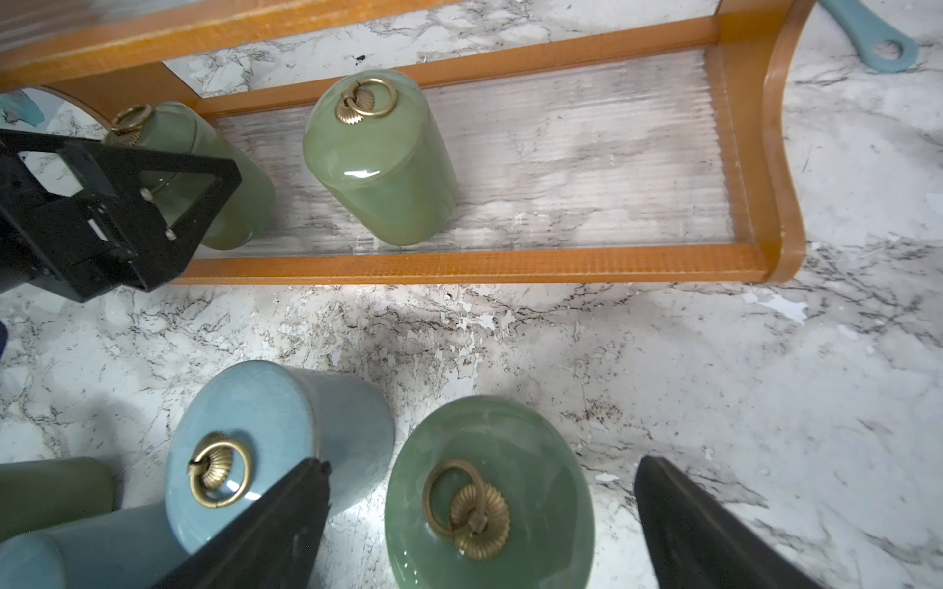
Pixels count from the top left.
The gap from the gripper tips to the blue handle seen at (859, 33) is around 0.374 metres.
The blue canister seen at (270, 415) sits 0.099 metres from the gripper's fingertips.
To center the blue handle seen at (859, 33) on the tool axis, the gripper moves 0.268 metres to the right and 0.137 metres up.
